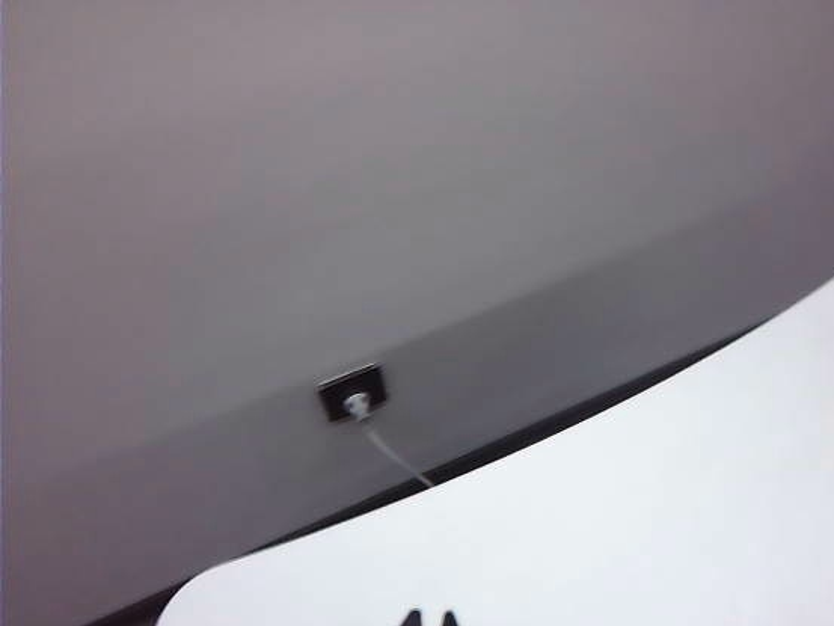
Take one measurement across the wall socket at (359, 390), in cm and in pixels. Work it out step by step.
True size ≈ 8.5 cm
Endpoints: (324, 404), (383, 381)
Size in pixels = sqrt((383 - 324)^2 + (404 - 381)^2) = 63 px
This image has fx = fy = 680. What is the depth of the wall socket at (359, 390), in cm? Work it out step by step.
Distance from the camera = focal length * true size / size in pixels = 680 * 8.5 / 63 = 91.7 cm
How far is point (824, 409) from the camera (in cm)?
54.5
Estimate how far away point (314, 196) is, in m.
0.677
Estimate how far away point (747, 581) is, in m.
0.465
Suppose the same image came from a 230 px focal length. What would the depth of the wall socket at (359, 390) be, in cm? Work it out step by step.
Distance from the camera = focal length * true size / size in pixels = 230 * 8.5 / 63 = 31.0 cm
